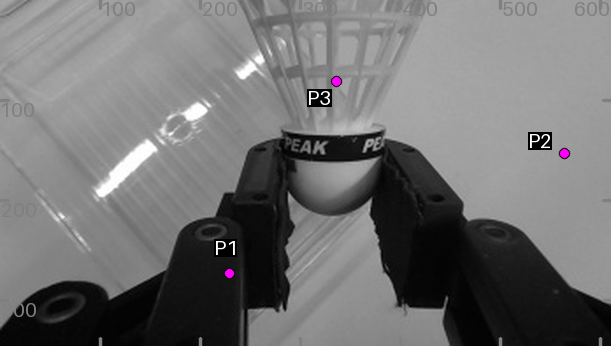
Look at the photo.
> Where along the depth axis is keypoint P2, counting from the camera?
I'd say 306 millimeters.
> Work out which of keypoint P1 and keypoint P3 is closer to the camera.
Keypoint P1 sits closer.
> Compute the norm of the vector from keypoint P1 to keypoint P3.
It comes to 47 millimeters.
